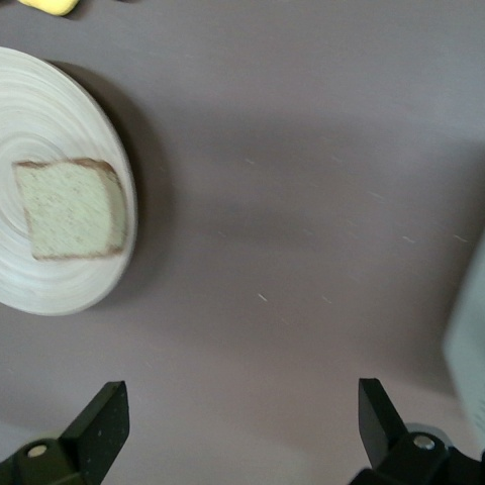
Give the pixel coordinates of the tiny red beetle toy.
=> No tiny red beetle toy in view
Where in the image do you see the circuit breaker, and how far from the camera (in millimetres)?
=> No circuit breaker in this image
